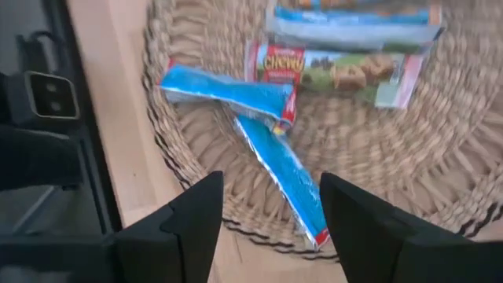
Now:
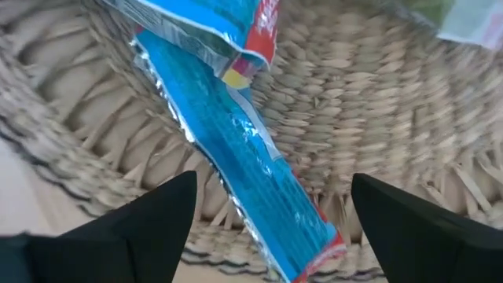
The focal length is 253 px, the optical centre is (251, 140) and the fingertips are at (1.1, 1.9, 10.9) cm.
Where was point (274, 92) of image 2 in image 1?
[300, 139]
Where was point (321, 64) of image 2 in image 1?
[322, 123]
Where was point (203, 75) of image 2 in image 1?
[266, 131]
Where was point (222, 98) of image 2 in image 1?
[274, 141]
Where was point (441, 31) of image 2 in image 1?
[374, 103]
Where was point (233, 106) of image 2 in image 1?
[279, 144]
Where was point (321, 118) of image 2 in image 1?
[327, 151]
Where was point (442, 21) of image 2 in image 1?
[374, 98]
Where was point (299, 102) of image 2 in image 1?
[313, 143]
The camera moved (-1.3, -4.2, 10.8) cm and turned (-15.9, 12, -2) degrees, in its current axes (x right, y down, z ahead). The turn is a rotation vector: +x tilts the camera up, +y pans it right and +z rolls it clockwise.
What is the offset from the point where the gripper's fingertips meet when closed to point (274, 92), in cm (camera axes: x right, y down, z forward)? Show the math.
Match in image 1: (300, 139)
Lens distortion: small
With the camera's turn undone = (300, 139) rotated by (15.9, -12, 2) degrees = (248, 68)
Disparity in x = 248 − 274 = -26 px
Pixels from centre = 248 − 251 = -3 px
Depth = (focal length × move right − pixels from centre × move ahead) ÷ disparity = (253 × (-1.3) − (-3) × 10.8) ÷ (-26) = (-328.9 − (-32.4)) ÷ (-26) = -296.5 ÷ (-26) = 11.4 cm
Right of the camera = (x − centre x) × depth ÷ focal length = (274 − 251) × 11.4 ÷ 253 = 1.0 cm
Down from the camera = (y − centre y) × depth ÷ focal length = (92 − 140) × 11.4 ÷ 253 = -2.2 cm
From the fingertips = (right, down, depth) − fingertips = (1.0, -2.2, 11.4) − (1.1, 1.9, 10.9) = (-0.1, -4.1, 0.5) cm
If I closed now, would that point be between the fingertips? no
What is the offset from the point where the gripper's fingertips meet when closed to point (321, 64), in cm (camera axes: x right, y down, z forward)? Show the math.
Match in image 1: (322, 123)
Lens distortion: small
With the camera's turn undone = (322, 123) rotated by (15.9, -12, 2) degrees = (271, 53)
Disparity in x = 271 − 321 = -50 px
Pixels from centre = 271 − 251 = 20 px
Depth = (focal length × move right − pixels from centre × move ahead) ÷ disparity = (253 × (-1.3) − 20 × 10.8) ÷ (-50) = (-328.9 − 216) ÷ (-50) = -544.9 ÷ (-50) = 10.9 cm
Right of the camera = (x − centre x) × depth ÷ focal length = (321 − 251) × 10.9 ÷ 253 = 3.0 cm
Down from the camera = (y − centre y) × depth ÷ focal length = (64 − 140) × 10.9 ÷ 253 = -3.3 cm
From the fingertips = (right, down, depth) − fingertips = (3.0, -3.3, 10.9) − (1.1, 1.9, 10.9) = (1.9, -5.2, 0.0) cm
If I closed now, would that point be between the fingertips? no
